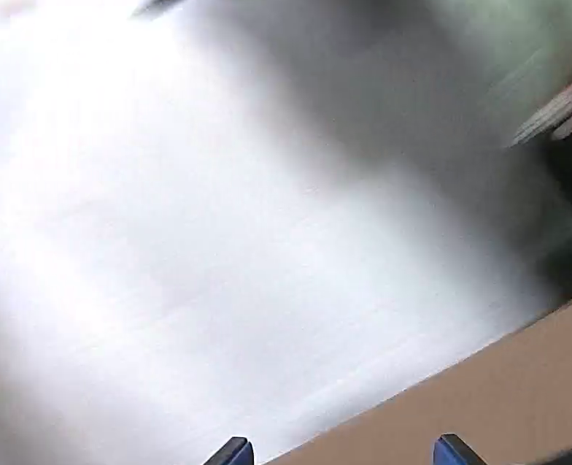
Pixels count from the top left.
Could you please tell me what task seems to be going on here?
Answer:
Unclear; the view is too blurry
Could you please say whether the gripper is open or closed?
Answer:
Open
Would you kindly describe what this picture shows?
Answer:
A blurry, tilted view shows a large pale surface with a grey shadow across it, a brown strip along the lower right, a dark, greenish area at the upper right, and two dark gripper tips at the bottom edge.
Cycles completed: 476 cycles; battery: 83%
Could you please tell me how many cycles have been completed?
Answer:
476 cycles
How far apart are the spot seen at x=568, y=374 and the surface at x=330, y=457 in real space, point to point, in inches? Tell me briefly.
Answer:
Around 6.5 inches, point to point.
